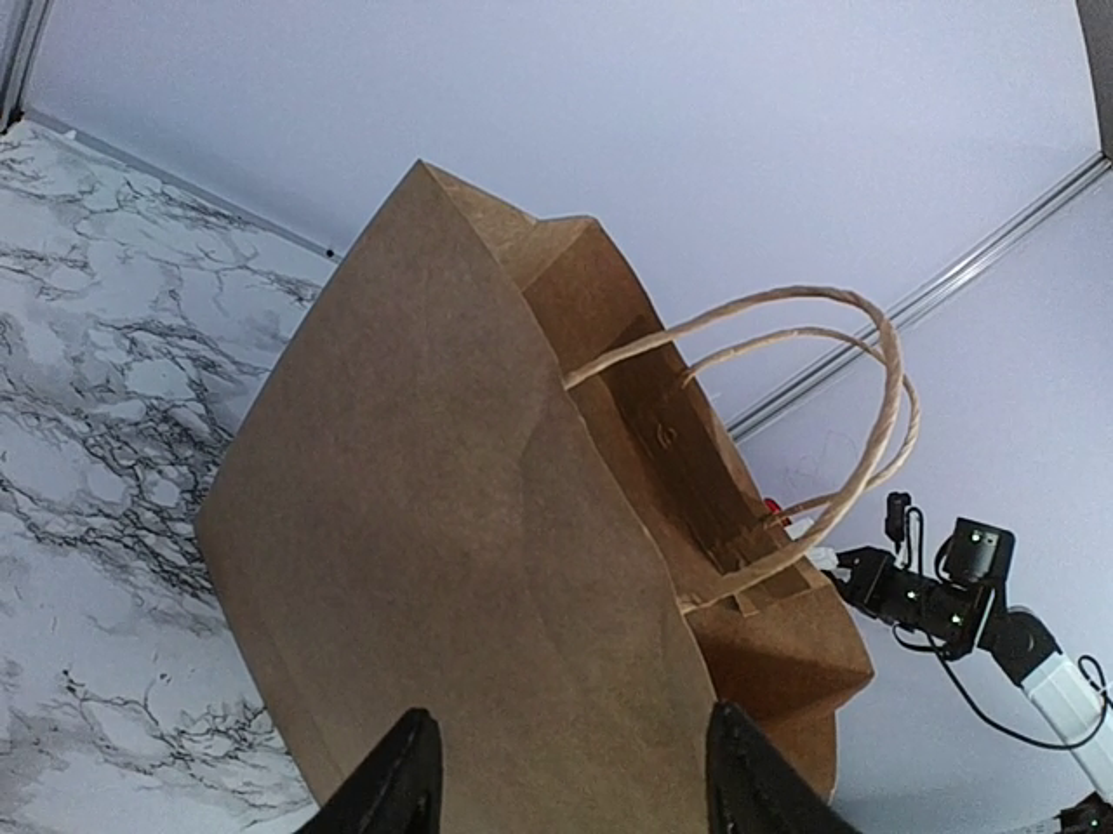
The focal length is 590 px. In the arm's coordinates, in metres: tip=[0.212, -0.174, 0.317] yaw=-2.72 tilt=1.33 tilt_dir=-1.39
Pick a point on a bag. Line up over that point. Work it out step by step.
Bag: pixel (439, 530)
Spot straight below the gripper: (204, 798)
Error right in the image ≈ 0.006 m
Error up in the image ≈ 0.085 m
Image right, in the arm's axes = (cos(yaw), sin(yaw)) = (cos(-2.72), sin(-2.72)) = (-0.912, -0.409)
Image up, in the arm's axes = (-sin(yaw), cos(yaw)) = (0.409, -0.912)
Move = error right × image right + error up × image up = 0.006 × (-0.912, -0.409) + 0.085 × (0.409, -0.912) = (0.029, -0.080) m
Goal = tip + move = (0.212, -0.174) + (0.029, -0.080) = (0.241, -0.254) m
Distance to move = √(0.029² + (-0.080)²) = 0.085 m
Already lined up (within 0.02 m)? 0.085 ≥ 0.02, so no
